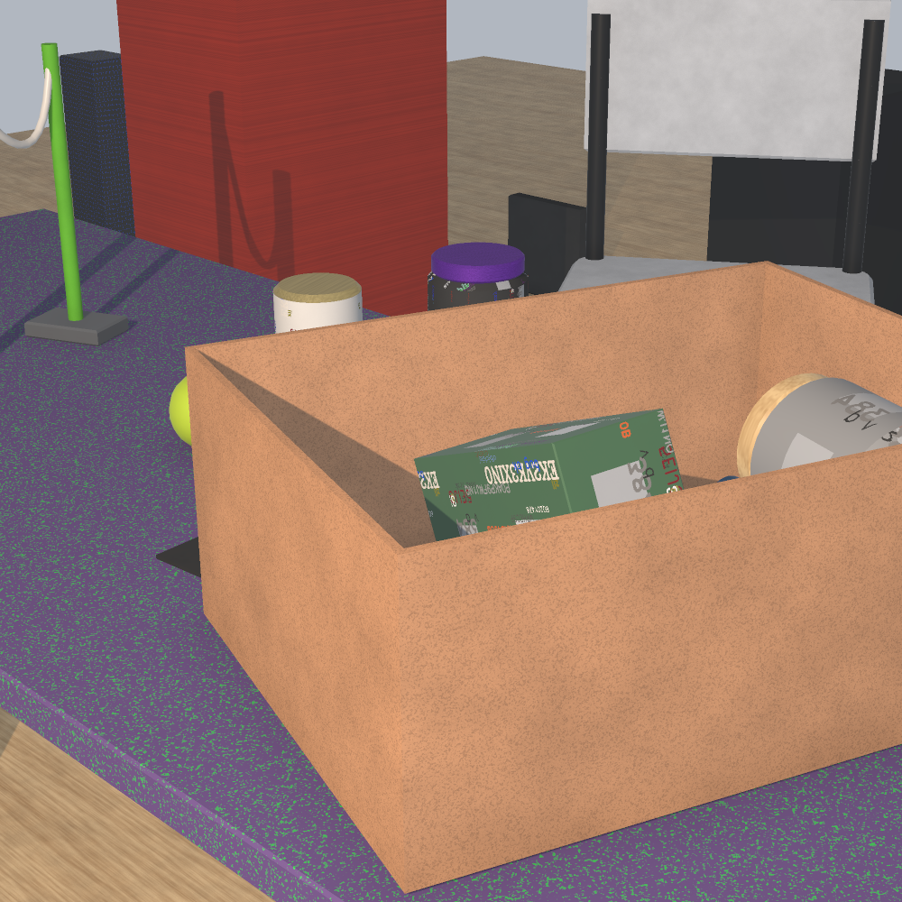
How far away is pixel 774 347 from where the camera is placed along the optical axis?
1084 millimetres

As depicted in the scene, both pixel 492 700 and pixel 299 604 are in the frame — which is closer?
pixel 492 700

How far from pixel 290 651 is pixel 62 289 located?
2.935 ft

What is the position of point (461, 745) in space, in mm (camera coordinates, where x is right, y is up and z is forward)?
(5, -130, 723)

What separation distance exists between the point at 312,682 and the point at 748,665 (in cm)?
21.4

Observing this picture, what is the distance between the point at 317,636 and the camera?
31.11 inches

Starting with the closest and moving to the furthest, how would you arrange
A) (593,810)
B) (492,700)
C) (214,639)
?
(492,700) → (593,810) → (214,639)

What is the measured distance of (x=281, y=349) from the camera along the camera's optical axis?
946 mm

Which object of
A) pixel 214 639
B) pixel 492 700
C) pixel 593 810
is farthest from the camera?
pixel 214 639

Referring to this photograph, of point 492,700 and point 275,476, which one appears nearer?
point 492,700

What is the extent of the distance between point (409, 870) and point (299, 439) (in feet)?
1.034

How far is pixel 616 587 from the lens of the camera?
2.395 ft

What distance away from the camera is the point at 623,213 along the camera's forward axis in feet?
15.093

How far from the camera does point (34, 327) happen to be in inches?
58.50

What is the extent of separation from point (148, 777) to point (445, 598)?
0.235 m

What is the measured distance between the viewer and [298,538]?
0.792 m

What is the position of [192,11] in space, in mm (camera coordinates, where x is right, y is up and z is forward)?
(-341, 580, 2150)

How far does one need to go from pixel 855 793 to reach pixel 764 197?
2698 mm

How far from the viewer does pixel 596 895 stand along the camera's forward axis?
2.429ft

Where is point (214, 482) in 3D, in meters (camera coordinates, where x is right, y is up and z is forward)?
(-0.133, -0.017, 0.916)

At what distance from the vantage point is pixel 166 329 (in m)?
1.513

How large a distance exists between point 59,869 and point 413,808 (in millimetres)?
1228
